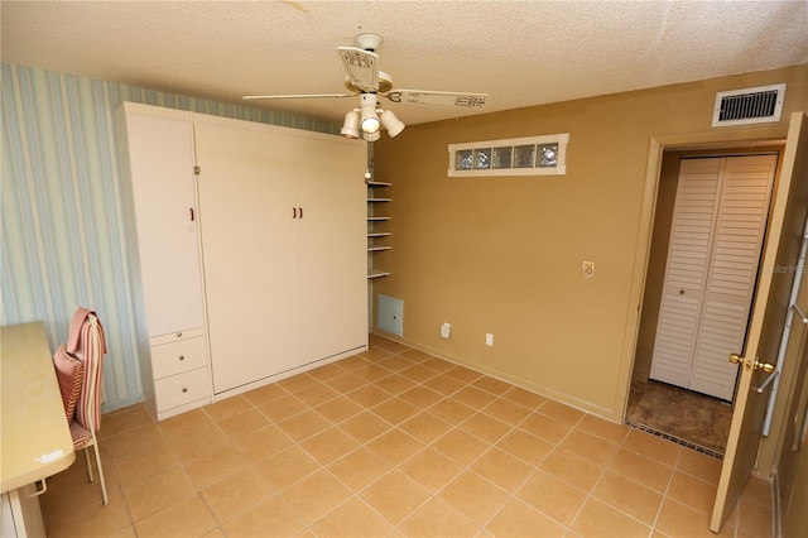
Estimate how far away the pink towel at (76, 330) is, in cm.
201.8
